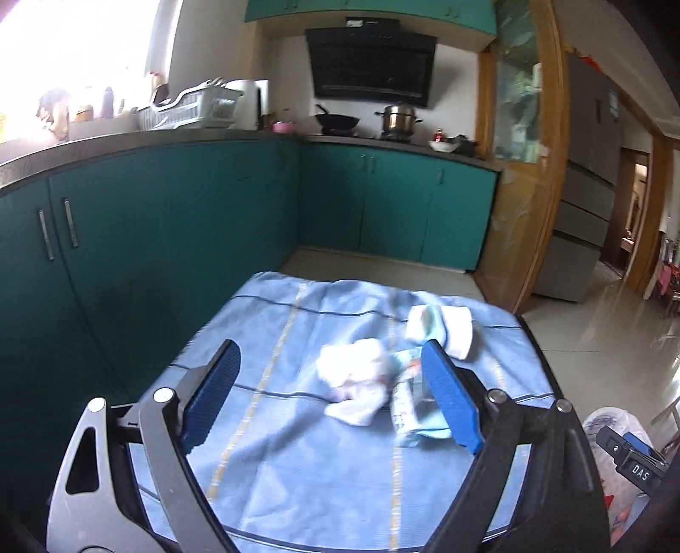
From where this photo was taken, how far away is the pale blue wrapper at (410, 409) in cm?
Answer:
21.0 cm
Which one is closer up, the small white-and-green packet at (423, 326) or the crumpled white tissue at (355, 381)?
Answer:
the crumpled white tissue
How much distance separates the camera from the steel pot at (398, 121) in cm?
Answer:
152.1 cm
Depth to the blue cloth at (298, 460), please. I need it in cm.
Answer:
19.8 cm
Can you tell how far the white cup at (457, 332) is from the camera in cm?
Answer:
32.6 cm
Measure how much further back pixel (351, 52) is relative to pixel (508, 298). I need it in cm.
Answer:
19.2 cm
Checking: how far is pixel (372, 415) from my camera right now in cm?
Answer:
23.0 cm
